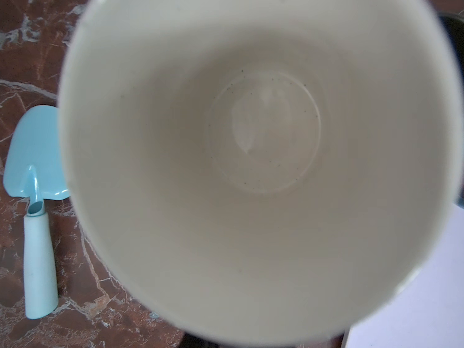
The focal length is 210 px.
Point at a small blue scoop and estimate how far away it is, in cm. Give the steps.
Pixel: (34, 176)
Edge pixels: (26, 112), (52, 310)
Span in the image = √((52 - 26)² + (310 - 112)²) = 200 px
Actual span ≈ 19.6 cm
Depth = focal length · actual span / span in the image = 210 · 19.6 / 200 = 20.6 cm
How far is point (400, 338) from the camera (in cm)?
26.6
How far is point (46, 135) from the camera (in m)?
0.21
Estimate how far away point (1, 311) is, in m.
0.23
